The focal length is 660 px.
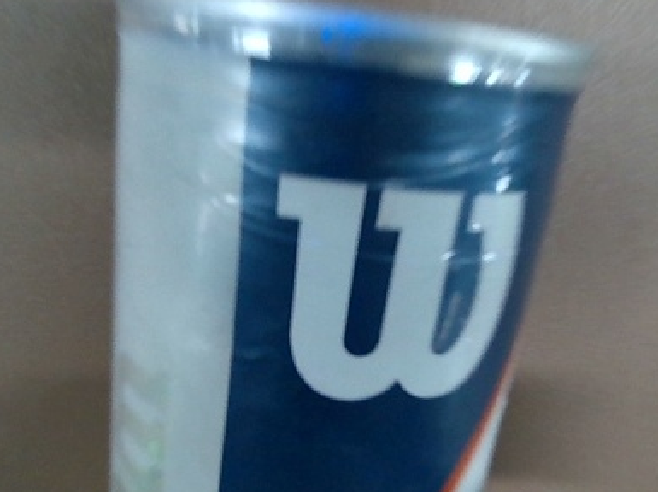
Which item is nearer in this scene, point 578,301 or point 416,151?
point 416,151

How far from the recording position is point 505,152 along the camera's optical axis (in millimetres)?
115

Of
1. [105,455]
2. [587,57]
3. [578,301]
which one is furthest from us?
[105,455]

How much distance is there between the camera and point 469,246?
114mm

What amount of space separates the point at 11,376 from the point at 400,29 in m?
0.133

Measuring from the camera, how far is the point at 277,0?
0.457 ft

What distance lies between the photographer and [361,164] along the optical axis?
103 millimetres

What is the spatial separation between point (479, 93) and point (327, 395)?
0.056m

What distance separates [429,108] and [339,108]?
0.59 inches

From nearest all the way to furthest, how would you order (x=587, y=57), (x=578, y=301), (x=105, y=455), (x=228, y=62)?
1. (x=228, y=62)
2. (x=587, y=57)
3. (x=578, y=301)
4. (x=105, y=455)

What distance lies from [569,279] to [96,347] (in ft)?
0.383

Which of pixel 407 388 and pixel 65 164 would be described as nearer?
pixel 407 388

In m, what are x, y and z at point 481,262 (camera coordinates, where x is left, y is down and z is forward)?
(-0.027, 0.003, 0.117)

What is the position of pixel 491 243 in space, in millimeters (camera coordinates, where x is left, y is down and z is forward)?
(-29, 0, 117)

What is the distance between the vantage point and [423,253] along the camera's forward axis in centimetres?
11.0

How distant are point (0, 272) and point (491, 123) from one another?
12.1 centimetres

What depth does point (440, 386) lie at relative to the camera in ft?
0.383

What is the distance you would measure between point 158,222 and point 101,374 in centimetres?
7.7

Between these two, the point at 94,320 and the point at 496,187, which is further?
the point at 94,320

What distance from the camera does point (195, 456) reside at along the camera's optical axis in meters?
0.111

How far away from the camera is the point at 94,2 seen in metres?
0.141

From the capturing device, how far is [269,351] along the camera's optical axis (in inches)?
4.22

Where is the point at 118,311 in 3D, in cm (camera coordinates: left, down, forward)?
(3.8, 1.2, 11.9)
